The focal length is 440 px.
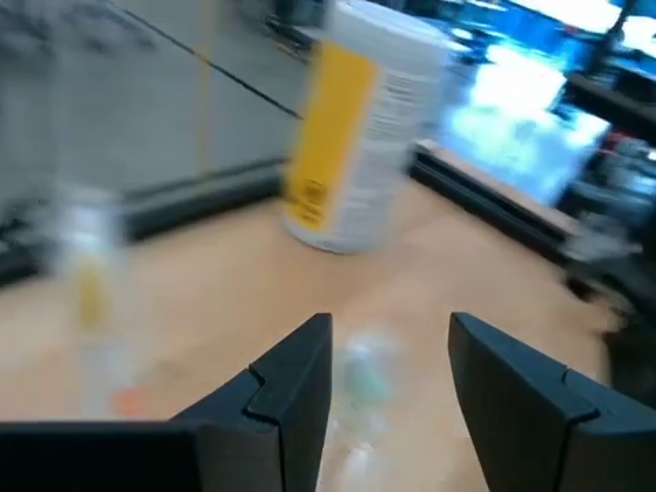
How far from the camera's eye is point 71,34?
10.074 ft

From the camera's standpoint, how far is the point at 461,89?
438.3cm

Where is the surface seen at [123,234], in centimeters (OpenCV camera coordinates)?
(-16.6, -0.9, 36.8)

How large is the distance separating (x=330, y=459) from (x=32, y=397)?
0.578 feet

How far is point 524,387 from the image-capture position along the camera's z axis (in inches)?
2.67

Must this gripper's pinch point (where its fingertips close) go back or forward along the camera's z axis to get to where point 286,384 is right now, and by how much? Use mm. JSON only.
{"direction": "back", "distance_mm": 39}

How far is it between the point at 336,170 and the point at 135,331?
206 millimetres

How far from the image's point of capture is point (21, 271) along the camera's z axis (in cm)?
31.3

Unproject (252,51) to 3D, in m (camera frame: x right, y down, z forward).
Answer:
(-0.657, -1.701, 3.904)

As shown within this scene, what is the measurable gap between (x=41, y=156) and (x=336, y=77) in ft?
6.42

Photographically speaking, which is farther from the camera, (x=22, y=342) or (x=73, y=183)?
(x=73, y=183)

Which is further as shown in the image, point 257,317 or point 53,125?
point 53,125

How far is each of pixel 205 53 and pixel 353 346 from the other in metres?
3.69

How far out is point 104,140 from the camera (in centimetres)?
212.4

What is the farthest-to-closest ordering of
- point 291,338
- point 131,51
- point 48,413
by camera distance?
1. point 131,51
2. point 48,413
3. point 291,338

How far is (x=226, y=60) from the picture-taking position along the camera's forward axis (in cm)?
351.0

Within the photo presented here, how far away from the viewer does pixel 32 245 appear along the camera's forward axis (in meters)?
0.32

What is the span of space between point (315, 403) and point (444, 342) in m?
0.33

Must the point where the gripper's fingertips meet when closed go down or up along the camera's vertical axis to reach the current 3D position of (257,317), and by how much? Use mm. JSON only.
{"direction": "down", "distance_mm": 36}

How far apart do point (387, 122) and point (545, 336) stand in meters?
0.26

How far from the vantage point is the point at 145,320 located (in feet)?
1.05

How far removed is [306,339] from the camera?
0.09 metres

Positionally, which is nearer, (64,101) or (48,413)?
(48,413)

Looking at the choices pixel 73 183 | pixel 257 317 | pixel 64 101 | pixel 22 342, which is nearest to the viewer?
pixel 22 342

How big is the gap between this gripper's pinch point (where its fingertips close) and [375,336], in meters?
0.27

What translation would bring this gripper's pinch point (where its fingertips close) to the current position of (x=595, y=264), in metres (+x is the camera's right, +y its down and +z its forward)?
(0.173, -0.007, 0.192)

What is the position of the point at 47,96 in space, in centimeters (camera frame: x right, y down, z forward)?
(-143.2, -76.5, 231.8)
